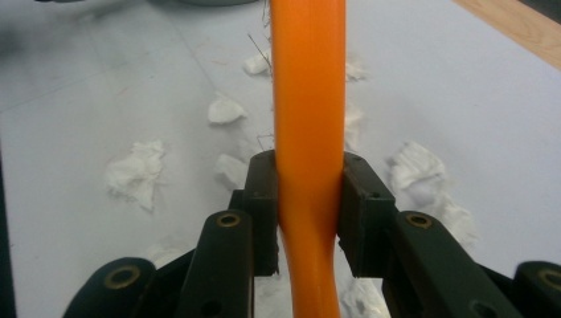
Q: Can you measure the spot at (106,227) to the spot at (474,215) (centimeters)? Round it.
A: 28
Q: What distance separates the spot at (515,81) from the spot at (405,70) (centimeters)? Round it.
A: 10
Q: I need the depth offset of the spot at (515,81) relative to the spot at (474,215), please. Answer in centimeters. Round it.
A: 6
Q: Given the spot at (369,175) and the spot at (106,227), return the one farther from the camera.
A: spot at (106,227)
Q: what depth is the spot at (136,186) at
Answer in centimeters. Round it.
A: 24
Q: Tell me if the spot at (115,183) is nearer to the camera than 10 cm. True or false?
A: False.
Q: From where this photo was taken, how far away is the spot at (405,70) (centimeters)? Round it.
A: 29
